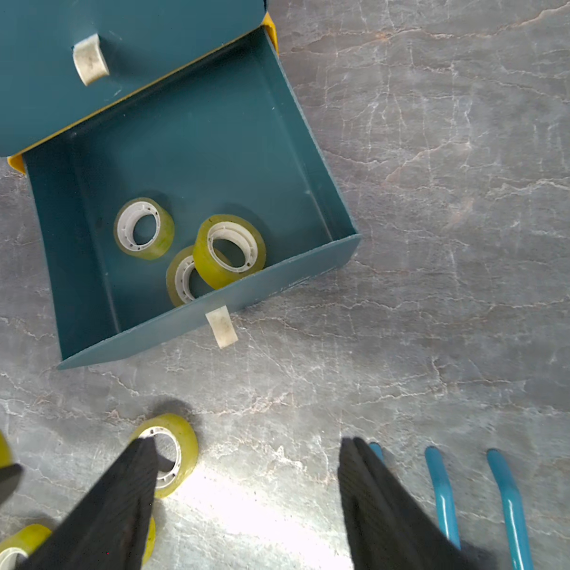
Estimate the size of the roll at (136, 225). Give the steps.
True span ≈ 4.7 cm
Edge pixels: (115, 220), (173, 236)
Apparent span = sqrt((173 - 115)^2 + (236 - 220)^2) = 60 px
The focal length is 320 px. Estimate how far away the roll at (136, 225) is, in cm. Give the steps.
Distance = focal length * true span / apparent span = 320 * 4.7 / 60 = 25.1 cm
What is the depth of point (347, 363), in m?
0.21
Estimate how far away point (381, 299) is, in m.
0.21
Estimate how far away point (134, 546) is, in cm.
8.5
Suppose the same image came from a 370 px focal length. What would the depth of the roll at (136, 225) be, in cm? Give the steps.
Distance = focal length * true span / apparent span = 370 * 4.7 / 60 = 29.0 cm
